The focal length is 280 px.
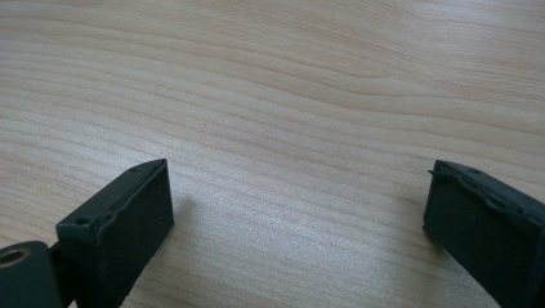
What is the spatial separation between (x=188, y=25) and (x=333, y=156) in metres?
0.101

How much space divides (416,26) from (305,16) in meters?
0.057

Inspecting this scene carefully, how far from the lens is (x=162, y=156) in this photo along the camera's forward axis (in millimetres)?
112

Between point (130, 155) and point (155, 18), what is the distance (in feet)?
0.260

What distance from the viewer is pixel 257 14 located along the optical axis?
0.480 feet

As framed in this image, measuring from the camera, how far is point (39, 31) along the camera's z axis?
0.143 meters

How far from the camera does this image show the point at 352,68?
13.0 centimetres

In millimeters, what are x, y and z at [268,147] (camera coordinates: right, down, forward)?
(-2, -3, 113)

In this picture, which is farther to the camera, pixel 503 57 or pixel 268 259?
pixel 503 57

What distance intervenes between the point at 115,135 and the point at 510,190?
0.133m

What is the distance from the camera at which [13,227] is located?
0.100m

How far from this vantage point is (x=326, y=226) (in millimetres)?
100

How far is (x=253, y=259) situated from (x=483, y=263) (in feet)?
0.212

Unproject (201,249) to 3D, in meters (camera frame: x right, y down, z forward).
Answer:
(-0.024, 0.033, 0.096)

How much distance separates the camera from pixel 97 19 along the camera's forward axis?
0.479ft

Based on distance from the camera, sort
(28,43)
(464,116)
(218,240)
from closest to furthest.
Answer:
(218,240)
(464,116)
(28,43)

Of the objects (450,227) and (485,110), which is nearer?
(450,227)

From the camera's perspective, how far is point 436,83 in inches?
4.96

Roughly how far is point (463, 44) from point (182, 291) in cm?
16.4

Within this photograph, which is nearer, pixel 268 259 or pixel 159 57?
pixel 268 259

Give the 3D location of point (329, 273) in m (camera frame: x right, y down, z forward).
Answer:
(0.019, 0.040, 0.093)

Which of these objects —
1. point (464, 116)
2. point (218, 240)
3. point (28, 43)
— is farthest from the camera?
point (28, 43)

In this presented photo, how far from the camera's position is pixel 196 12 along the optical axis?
148mm
